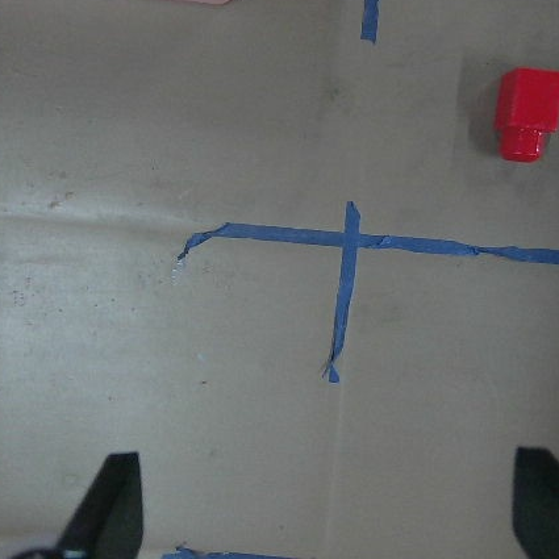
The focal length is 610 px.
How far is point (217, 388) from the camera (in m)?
0.43
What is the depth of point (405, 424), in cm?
43.6
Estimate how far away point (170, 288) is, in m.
0.43
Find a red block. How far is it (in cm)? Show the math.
Location: (532, 92)
Edge pixels: (521, 160), (535, 68)
Span in the image = √((535 − 521)² + (160 − 68)²) = 93 px
Actual span ≈ 5.8 cm
Distance = focal length × actual span ÷ span in the image = 610 × 5.8 ÷ 93 = 38.0 cm
